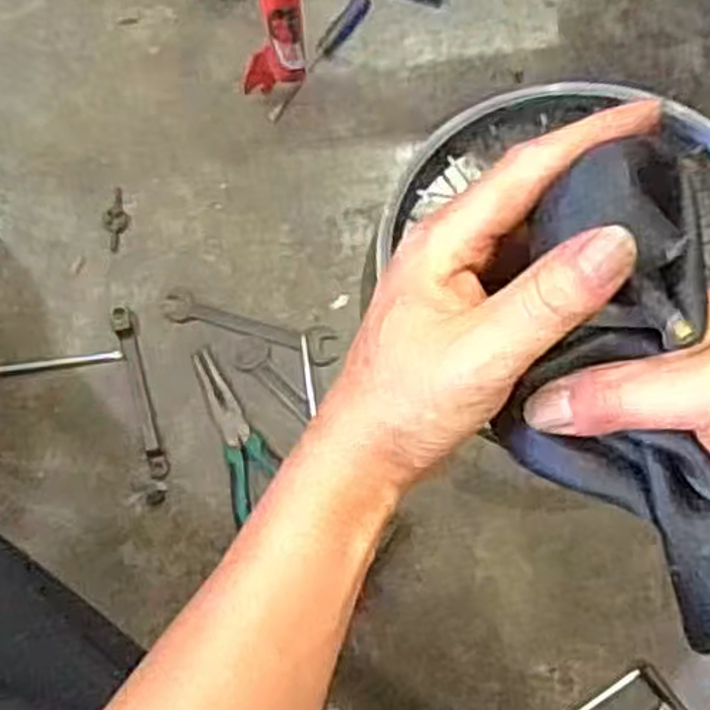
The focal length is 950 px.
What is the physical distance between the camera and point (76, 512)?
30.35 inches

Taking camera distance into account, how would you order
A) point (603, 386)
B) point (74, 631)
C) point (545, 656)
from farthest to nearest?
point (545, 656) > point (74, 631) > point (603, 386)

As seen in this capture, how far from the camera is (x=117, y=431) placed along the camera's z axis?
77.8cm

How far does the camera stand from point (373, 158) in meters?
0.801

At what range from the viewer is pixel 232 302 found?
2.573ft

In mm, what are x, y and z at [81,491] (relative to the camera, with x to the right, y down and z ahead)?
(-224, 112, 773)

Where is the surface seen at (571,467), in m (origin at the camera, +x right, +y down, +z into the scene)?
(0.081, 0.042, 0.353)

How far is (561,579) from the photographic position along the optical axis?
766 millimetres

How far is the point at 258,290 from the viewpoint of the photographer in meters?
0.786

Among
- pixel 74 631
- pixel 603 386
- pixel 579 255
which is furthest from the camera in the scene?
pixel 74 631

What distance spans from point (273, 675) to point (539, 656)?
488 millimetres

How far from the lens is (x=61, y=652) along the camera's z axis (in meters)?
0.464

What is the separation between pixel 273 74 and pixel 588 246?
514mm

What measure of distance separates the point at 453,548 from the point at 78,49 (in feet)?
1.720

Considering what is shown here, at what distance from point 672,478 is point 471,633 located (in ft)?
1.506

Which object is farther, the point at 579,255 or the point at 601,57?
the point at 601,57

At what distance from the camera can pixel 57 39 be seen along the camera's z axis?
81.1cm

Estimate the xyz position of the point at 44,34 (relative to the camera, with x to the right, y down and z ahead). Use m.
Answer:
(-0.264, -0.272, 0.811)

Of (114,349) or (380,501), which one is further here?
(114,349)

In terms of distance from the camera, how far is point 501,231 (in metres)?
0.342

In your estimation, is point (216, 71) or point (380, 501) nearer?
point (380, 501)

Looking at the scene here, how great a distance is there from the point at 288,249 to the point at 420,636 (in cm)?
33.5

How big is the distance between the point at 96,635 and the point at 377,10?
56.4 centimetres
